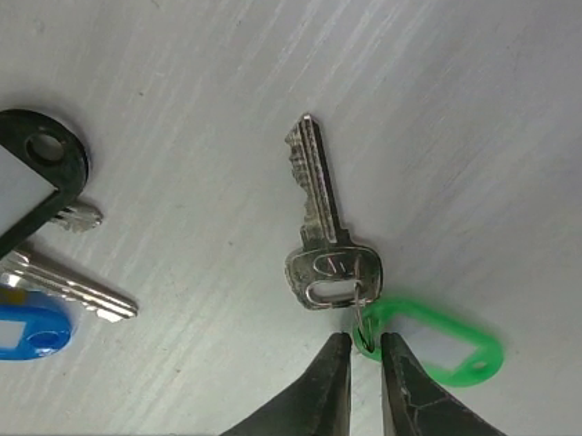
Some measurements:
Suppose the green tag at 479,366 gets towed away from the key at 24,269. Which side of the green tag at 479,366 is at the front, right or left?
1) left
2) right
2
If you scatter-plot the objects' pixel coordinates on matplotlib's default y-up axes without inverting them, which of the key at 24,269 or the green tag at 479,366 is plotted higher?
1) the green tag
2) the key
1
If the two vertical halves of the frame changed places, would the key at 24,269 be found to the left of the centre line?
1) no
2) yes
1
